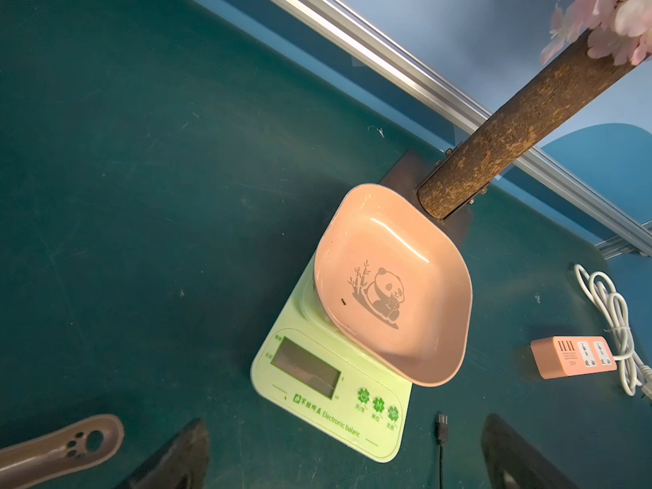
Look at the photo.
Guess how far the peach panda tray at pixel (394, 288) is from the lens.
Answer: 24 centimetres
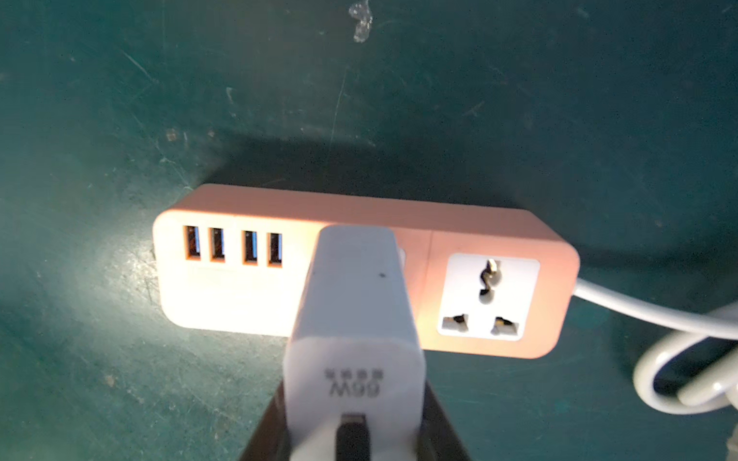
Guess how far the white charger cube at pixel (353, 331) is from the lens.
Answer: 6 centimetres
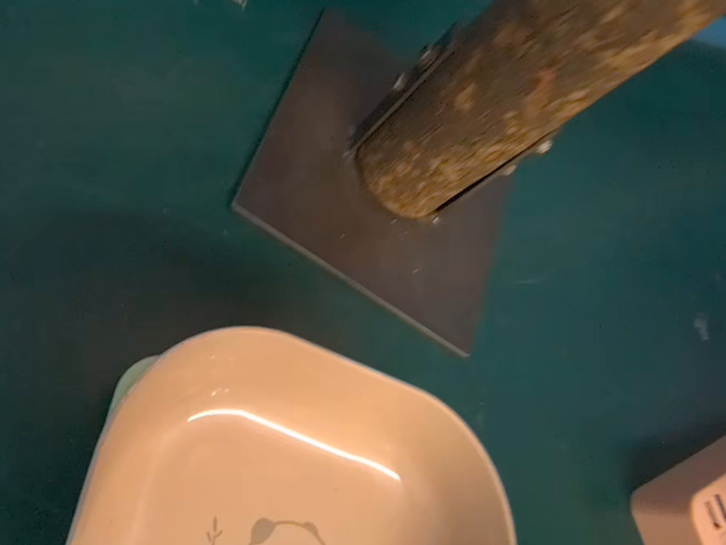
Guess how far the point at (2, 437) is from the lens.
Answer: 17 centimetres
